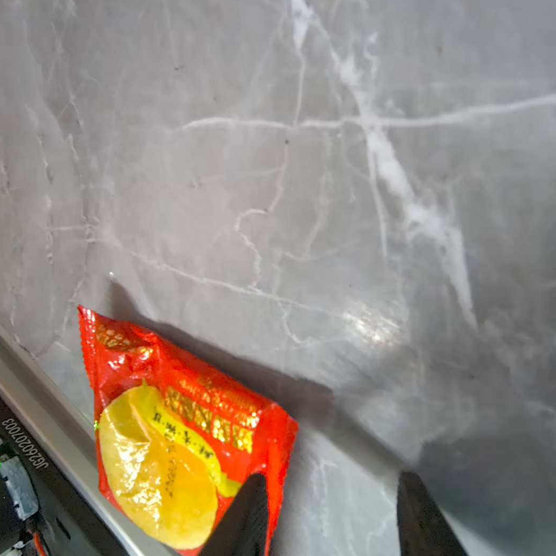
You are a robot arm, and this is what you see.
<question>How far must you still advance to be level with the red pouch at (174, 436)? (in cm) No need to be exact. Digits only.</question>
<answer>3</answer>
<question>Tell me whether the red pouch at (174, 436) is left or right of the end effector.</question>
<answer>left</answer>
